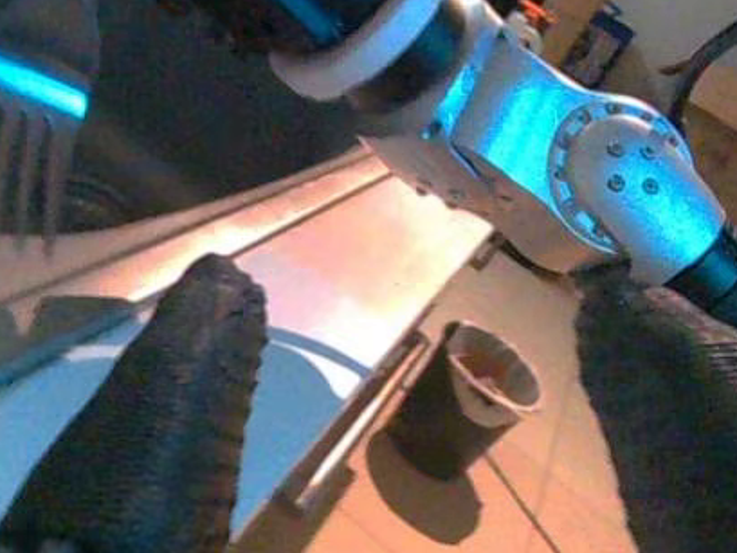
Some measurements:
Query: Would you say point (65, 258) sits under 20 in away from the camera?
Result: yes
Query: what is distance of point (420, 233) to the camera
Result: Around 16.8 in.
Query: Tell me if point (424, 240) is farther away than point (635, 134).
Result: yes
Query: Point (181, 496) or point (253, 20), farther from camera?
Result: That would be point (253, 20).
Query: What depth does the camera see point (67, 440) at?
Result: The depth is 2.6 in.
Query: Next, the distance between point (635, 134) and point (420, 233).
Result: Around 8.0 in, point to point.
